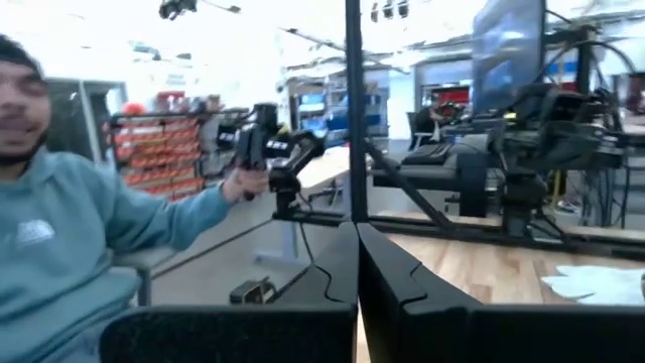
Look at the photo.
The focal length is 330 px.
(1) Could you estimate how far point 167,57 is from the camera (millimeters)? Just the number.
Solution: 4068
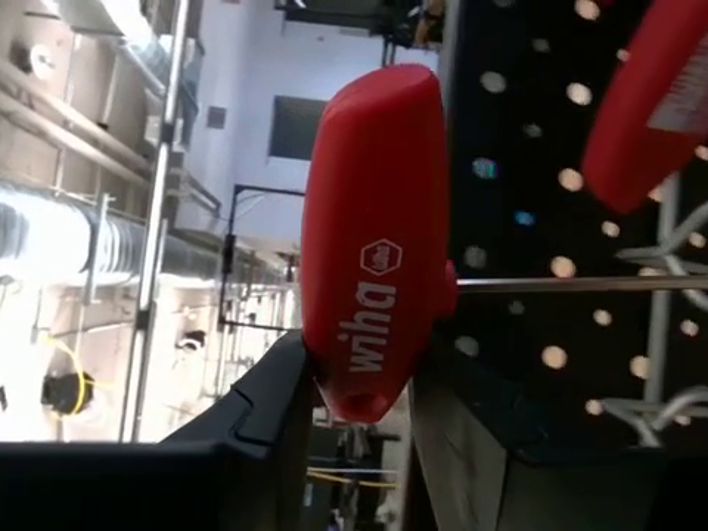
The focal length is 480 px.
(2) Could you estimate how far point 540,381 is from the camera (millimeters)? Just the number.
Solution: 144
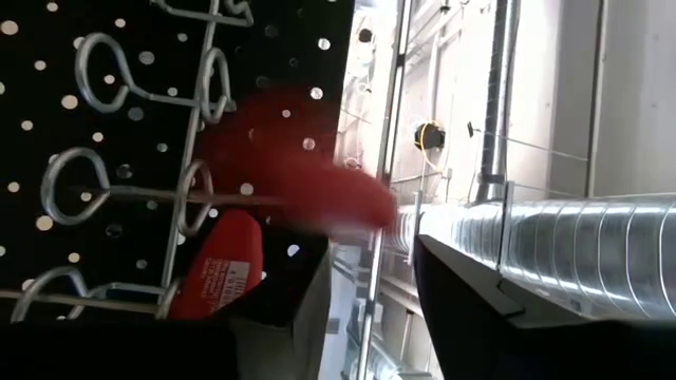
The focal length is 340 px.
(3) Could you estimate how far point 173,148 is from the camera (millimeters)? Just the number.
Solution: 158
